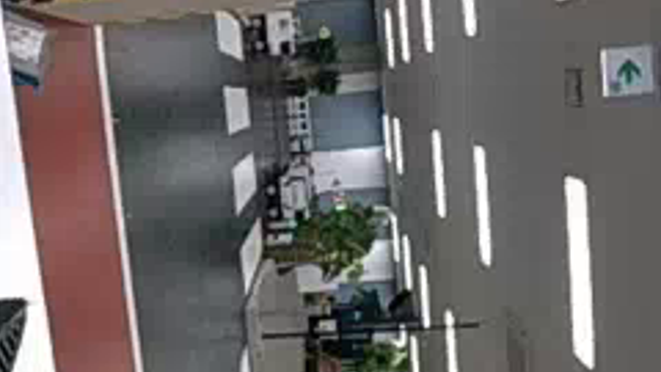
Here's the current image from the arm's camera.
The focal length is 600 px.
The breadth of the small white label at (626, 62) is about 0.22 m.
